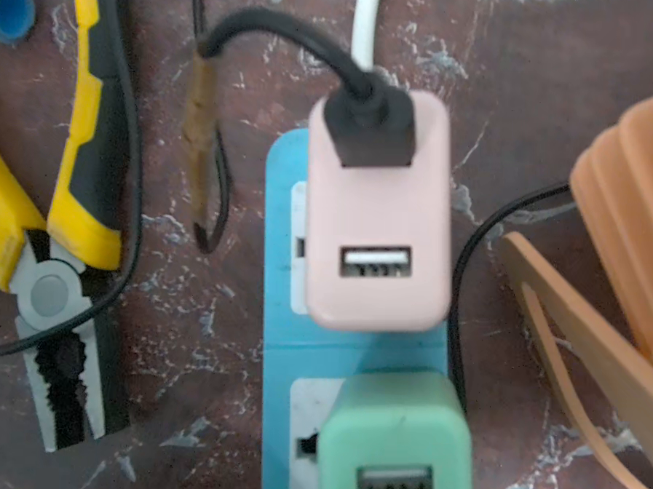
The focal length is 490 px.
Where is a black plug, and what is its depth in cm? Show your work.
Location: (367, 122)
Edges: (325, 121), (413, 119)
Size in pixels = √((413 - 325)² + (121 - 119)²) = 88 px
Real size ≈ 1.4 cm
Distance from the camera = focal length × real size / size in pixels = 490 × 1.4 / 88 = 7.8 cm
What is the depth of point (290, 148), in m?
0.13
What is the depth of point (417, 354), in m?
0.13
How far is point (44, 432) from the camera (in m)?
0.15
